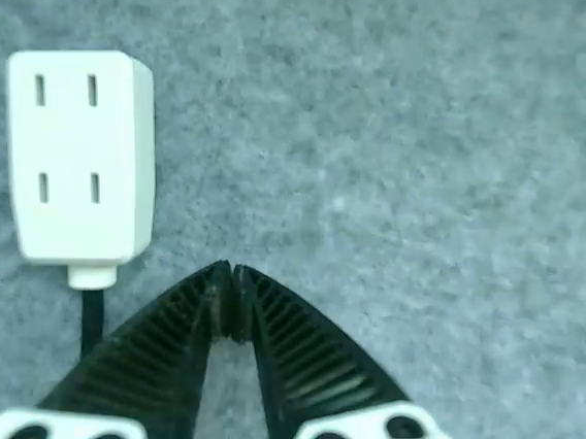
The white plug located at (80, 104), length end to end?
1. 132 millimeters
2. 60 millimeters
2
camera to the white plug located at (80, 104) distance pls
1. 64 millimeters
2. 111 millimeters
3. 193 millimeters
2
